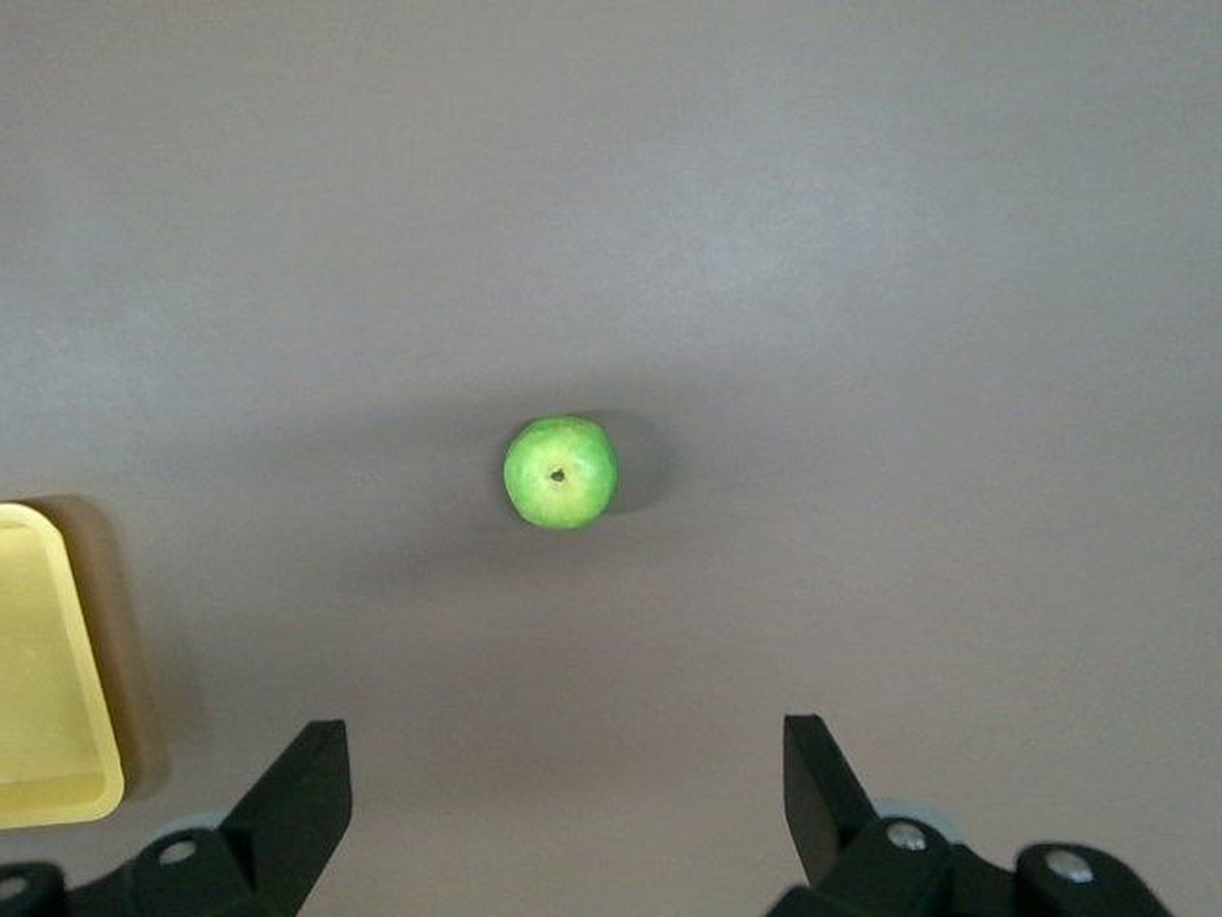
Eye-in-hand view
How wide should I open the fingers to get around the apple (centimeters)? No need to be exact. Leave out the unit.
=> 7
